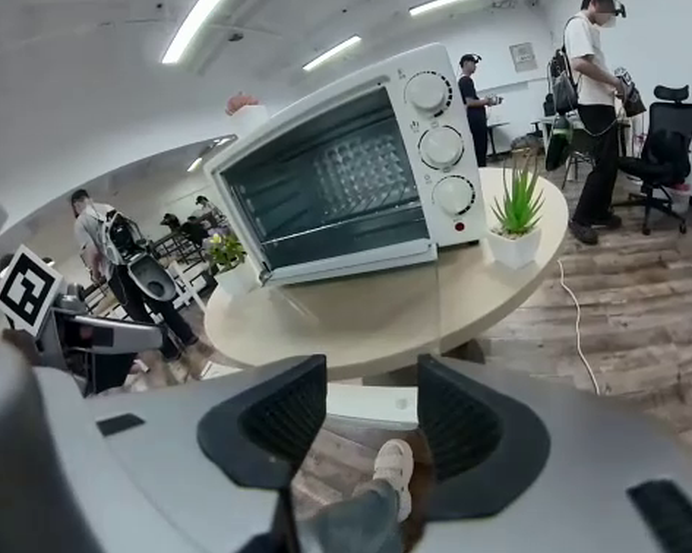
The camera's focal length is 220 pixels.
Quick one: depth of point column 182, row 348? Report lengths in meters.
1.945 m

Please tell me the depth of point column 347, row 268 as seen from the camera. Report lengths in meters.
0.353 m

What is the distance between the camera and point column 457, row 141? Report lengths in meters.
0.200 m

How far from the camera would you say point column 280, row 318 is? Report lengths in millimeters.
348 mm

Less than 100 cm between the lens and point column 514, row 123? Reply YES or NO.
NO

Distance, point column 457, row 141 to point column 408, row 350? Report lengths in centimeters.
23.1 cm

